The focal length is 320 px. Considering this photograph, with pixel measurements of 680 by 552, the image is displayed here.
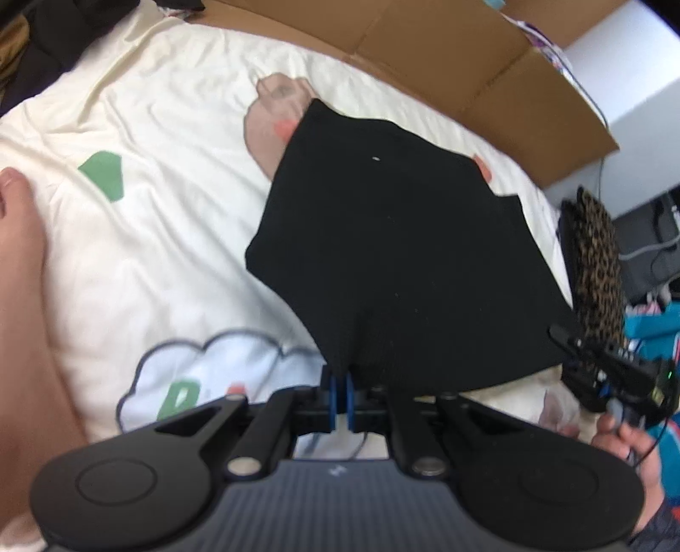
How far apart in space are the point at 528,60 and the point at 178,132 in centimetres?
40.9

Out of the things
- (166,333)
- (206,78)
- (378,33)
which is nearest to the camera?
(166,333)

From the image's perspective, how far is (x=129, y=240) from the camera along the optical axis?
136 mm

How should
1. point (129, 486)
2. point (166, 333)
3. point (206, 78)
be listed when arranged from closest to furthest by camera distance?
point (129, 486), point (166, 333), point (206, 78)

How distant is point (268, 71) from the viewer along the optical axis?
215 millimetres

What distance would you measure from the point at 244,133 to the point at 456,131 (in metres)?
0.260

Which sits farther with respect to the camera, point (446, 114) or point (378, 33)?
point (446, 114)

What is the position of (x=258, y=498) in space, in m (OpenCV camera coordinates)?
(-0.015, 0.038, 0.049)

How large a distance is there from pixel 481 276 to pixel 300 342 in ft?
0.480

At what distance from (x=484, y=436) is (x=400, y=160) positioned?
0.217m

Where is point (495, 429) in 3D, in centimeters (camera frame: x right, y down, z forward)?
(4.4, 3.8, 7.6)

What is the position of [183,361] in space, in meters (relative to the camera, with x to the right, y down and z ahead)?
(-0.072, 0.030, 0.131)

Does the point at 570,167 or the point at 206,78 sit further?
the point at 570,167

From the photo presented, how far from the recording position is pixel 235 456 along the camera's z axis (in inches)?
2.43

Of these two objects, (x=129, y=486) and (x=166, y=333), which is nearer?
(x=129, y=486)

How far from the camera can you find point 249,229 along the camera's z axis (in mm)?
167

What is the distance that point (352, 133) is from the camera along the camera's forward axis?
219mm

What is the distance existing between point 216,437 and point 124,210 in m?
0.140

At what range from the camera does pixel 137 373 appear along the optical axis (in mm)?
118

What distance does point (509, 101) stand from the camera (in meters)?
0.335

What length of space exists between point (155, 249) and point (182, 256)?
16 millimetres

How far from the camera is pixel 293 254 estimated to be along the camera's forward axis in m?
0.163

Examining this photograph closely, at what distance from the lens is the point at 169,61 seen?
0.176 metres
